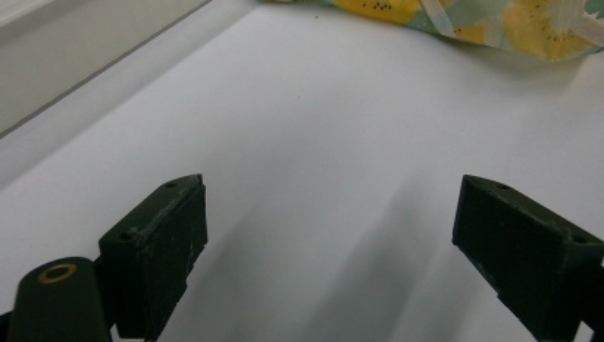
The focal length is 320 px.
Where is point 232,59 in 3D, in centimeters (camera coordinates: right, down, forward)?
(-3.3, -5.3, 15.2)

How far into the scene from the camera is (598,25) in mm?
129

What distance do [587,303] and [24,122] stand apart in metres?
0.189

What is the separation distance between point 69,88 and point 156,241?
0.359ft

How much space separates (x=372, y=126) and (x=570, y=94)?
0.350 feet

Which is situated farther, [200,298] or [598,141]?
[598,141]

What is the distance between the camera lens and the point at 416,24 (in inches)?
6.49

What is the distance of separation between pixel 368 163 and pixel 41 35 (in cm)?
12.9

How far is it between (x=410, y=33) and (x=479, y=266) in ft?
0.426

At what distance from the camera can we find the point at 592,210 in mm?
133

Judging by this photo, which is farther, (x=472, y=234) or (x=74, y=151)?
(x=74, y=151)

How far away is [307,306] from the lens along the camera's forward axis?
0.109m

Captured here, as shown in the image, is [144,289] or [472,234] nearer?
[144,289]

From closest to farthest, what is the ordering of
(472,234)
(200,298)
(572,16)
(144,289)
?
(144,289)
(472,234)
(200,298)
(572,16)

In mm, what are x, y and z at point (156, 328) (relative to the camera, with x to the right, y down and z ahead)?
(-30, 33, 65)

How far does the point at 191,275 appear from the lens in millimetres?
111

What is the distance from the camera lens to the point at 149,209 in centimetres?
7.1

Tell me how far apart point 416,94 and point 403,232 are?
69 millimetres

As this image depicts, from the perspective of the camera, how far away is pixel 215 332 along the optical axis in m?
0.104

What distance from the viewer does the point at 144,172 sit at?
12.5 centimetres

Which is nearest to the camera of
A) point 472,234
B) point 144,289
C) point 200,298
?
point 144,289

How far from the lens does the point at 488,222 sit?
0.081 meters

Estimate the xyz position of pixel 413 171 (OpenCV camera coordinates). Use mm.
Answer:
(47, 0, 134)
